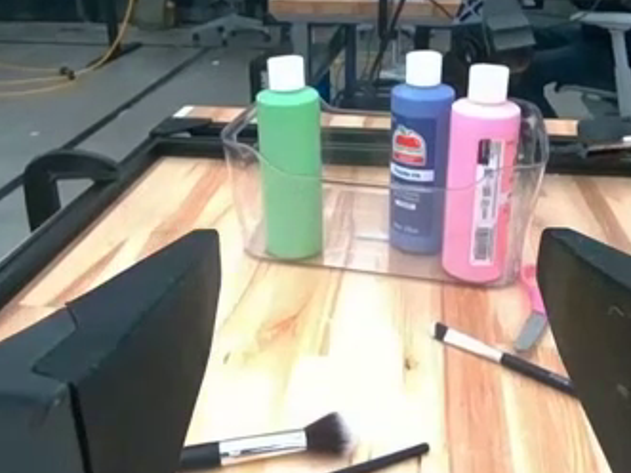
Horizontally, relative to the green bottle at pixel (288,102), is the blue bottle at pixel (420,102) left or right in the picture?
Right.
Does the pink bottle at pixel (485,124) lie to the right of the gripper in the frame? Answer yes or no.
Yes.
